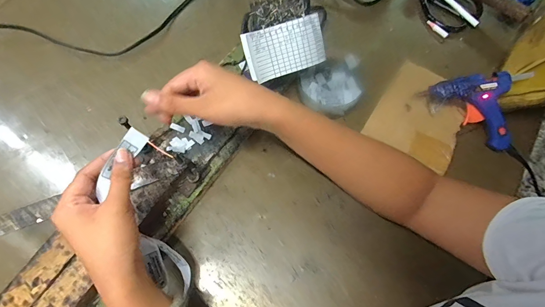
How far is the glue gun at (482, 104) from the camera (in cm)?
43.6
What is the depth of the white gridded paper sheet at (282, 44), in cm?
39.3
